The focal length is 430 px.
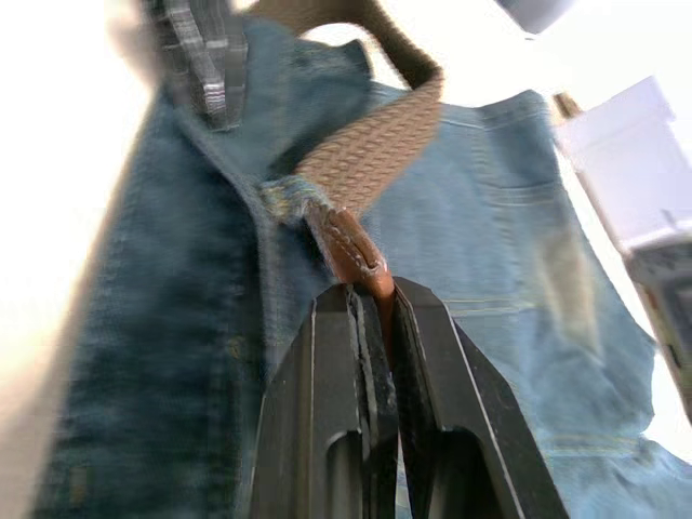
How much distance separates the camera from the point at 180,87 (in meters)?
0.166

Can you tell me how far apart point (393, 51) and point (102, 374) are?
17.9cm

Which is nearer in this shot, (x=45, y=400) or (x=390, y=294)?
(x=390, y=294)

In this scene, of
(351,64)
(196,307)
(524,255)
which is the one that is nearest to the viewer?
(196,307)

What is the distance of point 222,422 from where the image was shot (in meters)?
0.126

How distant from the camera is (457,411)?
59 millimetres

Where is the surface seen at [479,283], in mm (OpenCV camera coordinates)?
(83, 17, 263)

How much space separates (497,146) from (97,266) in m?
0.302

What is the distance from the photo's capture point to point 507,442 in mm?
57

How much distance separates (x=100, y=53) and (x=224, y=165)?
69 mm

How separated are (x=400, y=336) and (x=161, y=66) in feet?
0.559

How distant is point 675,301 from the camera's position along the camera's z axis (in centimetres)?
48.8

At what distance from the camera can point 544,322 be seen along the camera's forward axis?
0.294 meters

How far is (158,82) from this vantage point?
17.9 cm

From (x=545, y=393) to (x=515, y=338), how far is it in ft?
0.117

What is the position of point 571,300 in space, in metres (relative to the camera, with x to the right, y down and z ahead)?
(0.175, 0.033, 0.328)

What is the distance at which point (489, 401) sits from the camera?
0.202ft

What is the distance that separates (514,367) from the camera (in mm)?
246

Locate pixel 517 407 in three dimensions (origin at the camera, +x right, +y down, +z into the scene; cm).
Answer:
(2.5, 2.2, 6.2)

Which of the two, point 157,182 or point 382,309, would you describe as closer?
point 382,309

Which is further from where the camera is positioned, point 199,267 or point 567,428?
point 567,428

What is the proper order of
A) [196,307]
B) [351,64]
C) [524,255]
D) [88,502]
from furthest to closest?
[524,255], [351,64], [196,307], [88,502]

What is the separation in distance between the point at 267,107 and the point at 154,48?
0.178 ft
